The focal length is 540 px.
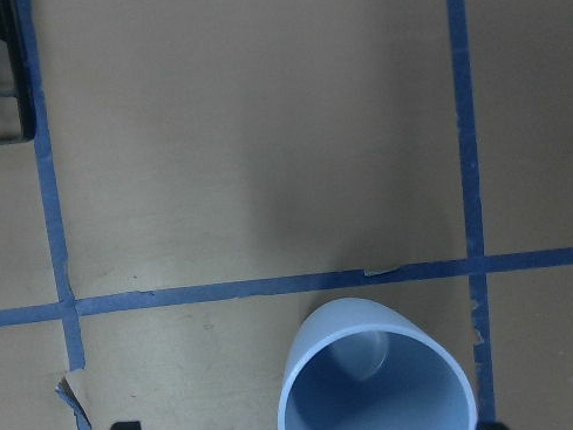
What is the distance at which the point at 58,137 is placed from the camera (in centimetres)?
31.2

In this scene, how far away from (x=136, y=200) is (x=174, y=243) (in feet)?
0.108

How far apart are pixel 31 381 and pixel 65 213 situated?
0.105 metres

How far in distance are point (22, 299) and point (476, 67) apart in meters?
0.295

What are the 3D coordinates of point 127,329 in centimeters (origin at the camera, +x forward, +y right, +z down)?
(31.9, -9.5, 6.9)

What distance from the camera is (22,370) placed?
320 millimetres

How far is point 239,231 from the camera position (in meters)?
0.316

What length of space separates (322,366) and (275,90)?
16.2cm

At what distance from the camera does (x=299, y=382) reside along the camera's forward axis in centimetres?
28.7

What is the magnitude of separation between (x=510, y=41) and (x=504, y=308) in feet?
0.493

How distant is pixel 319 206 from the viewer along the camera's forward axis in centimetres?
31.5

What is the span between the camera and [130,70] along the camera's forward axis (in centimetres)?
31.0

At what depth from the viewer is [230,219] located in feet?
1.034

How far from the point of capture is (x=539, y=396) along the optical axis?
1.058 feet

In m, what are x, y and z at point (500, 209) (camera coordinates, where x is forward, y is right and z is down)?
(0.316, 0.122, -0.003)

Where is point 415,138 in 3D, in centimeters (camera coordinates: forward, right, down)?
(31.3, 7.3, -4.3)

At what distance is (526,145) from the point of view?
31.4 cm

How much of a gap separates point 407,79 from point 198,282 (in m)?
0.166
